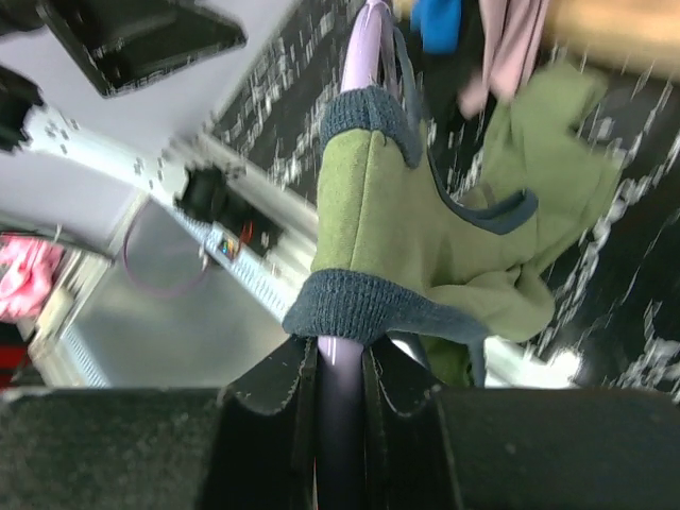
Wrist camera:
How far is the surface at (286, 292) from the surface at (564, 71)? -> 491 millimeters
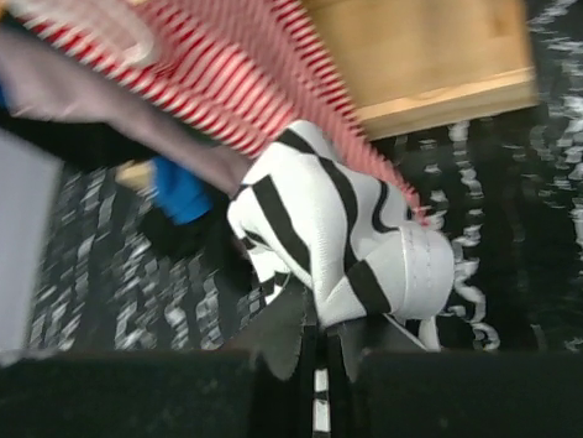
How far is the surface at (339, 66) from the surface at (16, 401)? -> 641 millimeters
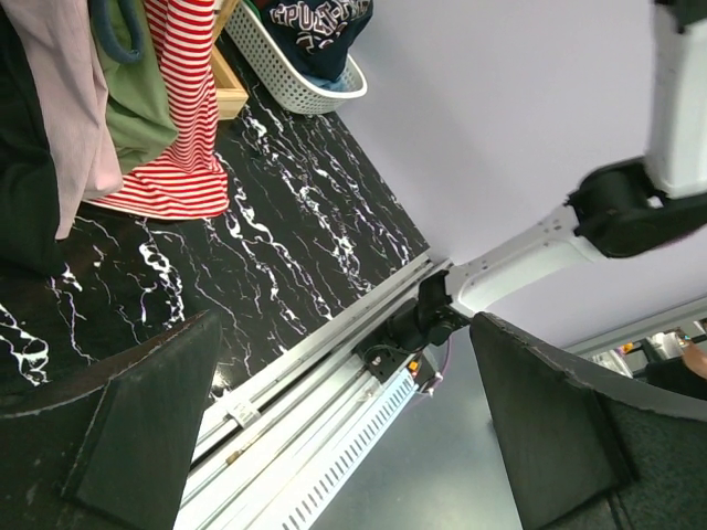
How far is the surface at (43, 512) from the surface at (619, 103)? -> 862 millimeters
